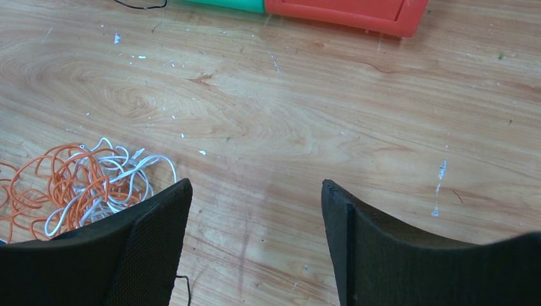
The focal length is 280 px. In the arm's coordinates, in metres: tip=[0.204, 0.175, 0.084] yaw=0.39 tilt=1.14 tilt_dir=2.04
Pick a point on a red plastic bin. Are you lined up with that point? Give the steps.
Red plastic bin: pixel (386, 16)
Going straight down, the gripper lands at: (277, 200)
Error right in the picture ≈ 0.089 m
Error up in the picture ≈ 0.129 m
Picture right, in the arm's axes = (cos(yaw), sin(yaw)) = (cos(0.39), sin(0.39)) = (0.925, 0.380)
Picture up, in the arm's axes = (-sin(yaw), cos(yaw)) = (-0.380, 0.925)
Move = error right × picture right + error up × picture up = 0.089 × (0.925, 0.380) + 0.129 × (-0.380, 0.925) = (0.033, 0.153) m
Goal = tip + move = (0.204, 0.175) + (0.033, 0.153) = (0.237, 0.328) m
Length of the move = √(0.033² + 0.153²) = 0.157 m
Lined up (within 0.02 m)? 0.157 ≥ 0.02, so no
